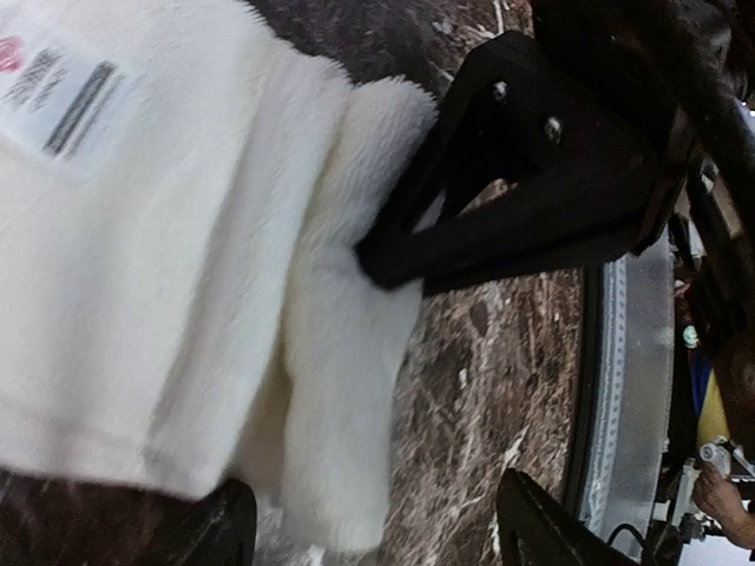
- Verify: TCP axis passes within 0.03 m of the towel at pixel <237, 307>.
- No
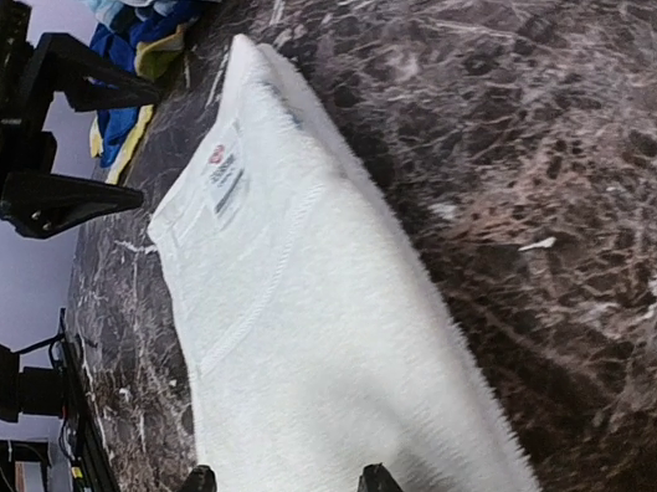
- Verify: TCP axis passes within 0.03 m of the towel at pixel <332, 367>.
- Yes
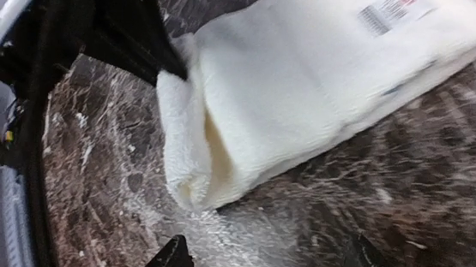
- Verify: TCP axis passes within 0.02 m of the white towel at pixel <296, 71>.
- No
